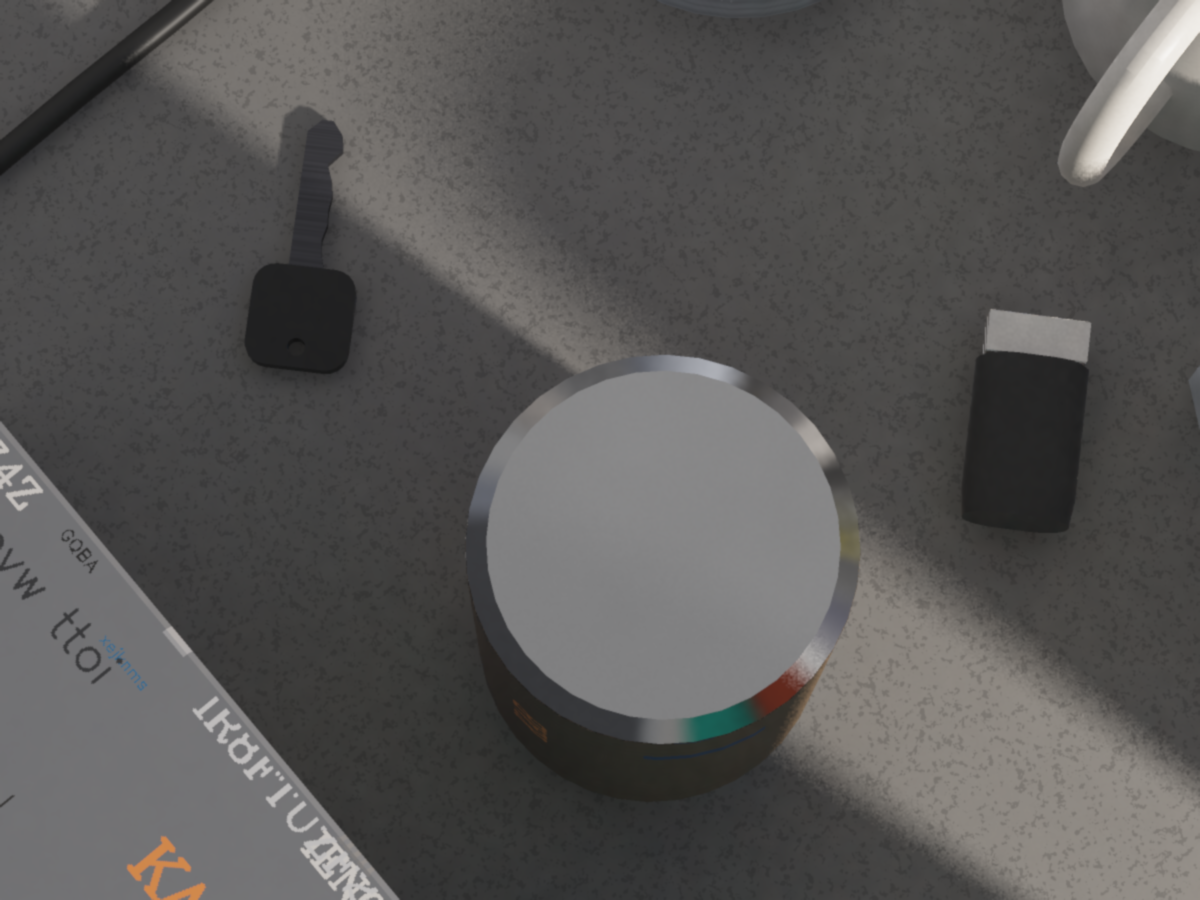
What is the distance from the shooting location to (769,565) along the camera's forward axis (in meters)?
0.660

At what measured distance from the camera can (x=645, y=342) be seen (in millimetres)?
782

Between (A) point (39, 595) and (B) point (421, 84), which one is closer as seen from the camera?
(A) point (39, 595)

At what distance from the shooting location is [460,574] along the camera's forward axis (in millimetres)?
771

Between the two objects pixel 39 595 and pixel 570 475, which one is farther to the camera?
pixel 570 475

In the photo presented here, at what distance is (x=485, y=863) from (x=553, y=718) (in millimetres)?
98

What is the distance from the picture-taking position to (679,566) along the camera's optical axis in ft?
2.166

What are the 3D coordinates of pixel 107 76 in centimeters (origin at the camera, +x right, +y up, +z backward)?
(-10.9, 8.3, -78.8)

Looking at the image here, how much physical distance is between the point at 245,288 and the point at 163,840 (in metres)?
0.331

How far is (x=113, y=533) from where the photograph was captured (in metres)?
0.772

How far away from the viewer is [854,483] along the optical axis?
2.545 ft

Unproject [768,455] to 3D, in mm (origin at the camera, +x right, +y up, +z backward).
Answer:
(32, -1, -664)

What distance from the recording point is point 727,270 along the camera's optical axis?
2.576 feet

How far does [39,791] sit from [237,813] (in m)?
0.026

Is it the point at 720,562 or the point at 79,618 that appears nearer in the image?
the point at 79,618

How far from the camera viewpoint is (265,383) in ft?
2.556

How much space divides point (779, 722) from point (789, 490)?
5.4 centimetres
